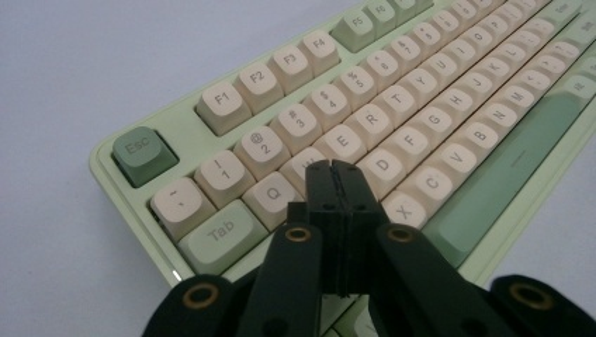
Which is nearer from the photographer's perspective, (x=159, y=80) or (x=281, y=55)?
(x=281, y=55)

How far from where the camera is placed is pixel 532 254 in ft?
0.466

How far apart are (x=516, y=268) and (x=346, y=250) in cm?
10.9

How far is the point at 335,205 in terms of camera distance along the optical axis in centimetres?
7.9

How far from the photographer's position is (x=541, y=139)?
0.142m

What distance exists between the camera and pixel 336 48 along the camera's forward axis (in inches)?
6.00

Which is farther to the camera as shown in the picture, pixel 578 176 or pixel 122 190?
pixel 578 176

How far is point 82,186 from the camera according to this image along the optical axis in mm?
145

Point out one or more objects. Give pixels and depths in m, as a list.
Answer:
- long space bar [502,169]: 0.131 m
- Esc key [144,153]: 0.113 m

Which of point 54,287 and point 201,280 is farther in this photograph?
point 54,287

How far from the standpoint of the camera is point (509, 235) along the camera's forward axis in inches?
4.85

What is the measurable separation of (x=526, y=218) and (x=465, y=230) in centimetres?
3.4

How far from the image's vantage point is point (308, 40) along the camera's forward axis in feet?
0.489

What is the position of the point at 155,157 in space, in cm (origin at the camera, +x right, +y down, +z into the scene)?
(-5.3, -0.4, 11.4)

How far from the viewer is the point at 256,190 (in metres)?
0.115

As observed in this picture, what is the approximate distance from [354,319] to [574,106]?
159mm

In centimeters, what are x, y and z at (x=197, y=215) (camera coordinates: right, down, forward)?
(-3.6, 1.7, 10.8)

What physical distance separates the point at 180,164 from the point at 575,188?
20.0 cm
